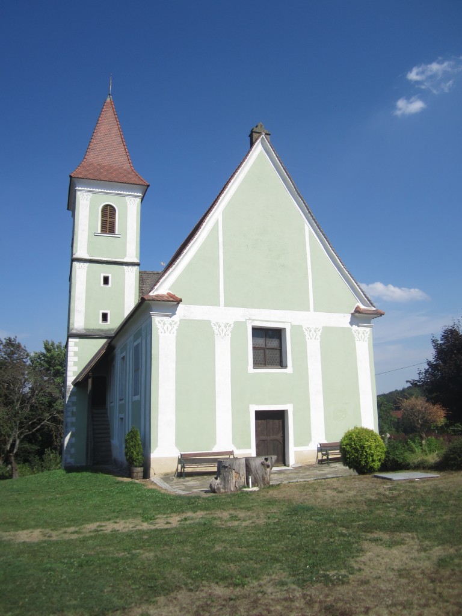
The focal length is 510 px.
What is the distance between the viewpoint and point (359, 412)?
64.0 ft

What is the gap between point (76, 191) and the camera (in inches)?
1122

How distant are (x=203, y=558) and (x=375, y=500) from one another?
420cm

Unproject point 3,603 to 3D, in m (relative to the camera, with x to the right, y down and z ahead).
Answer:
(-2.47, 3.22, 5.51)

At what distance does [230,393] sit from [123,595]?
1206 cm

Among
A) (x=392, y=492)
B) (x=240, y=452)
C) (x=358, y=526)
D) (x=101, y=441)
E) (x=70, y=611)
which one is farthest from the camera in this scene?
(x=101, y=441)

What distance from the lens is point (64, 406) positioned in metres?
27.0

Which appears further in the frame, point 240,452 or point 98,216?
point 98,216

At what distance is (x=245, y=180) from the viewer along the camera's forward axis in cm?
1988

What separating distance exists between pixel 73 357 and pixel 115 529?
18855 mm

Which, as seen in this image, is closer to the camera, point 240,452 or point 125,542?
point 125,542

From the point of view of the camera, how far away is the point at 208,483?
48.0 ft

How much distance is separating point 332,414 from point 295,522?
10895 millimetres

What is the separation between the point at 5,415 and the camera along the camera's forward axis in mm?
38906

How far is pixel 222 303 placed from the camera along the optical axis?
18.3m

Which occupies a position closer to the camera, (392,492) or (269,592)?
(269,592)

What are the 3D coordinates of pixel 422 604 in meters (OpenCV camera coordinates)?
(1.89, 2.93, 5.00)

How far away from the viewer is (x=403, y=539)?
7117 millimetres

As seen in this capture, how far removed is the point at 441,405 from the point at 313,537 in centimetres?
2546

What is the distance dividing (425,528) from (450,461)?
16.9 ft

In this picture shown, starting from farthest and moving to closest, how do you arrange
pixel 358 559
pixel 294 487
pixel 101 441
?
pixel 101 441
pixel 294 487
pixel 358 559

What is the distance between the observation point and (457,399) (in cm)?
2894

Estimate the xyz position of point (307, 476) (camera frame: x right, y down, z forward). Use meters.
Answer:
(2.28, 5.00, 15.05)
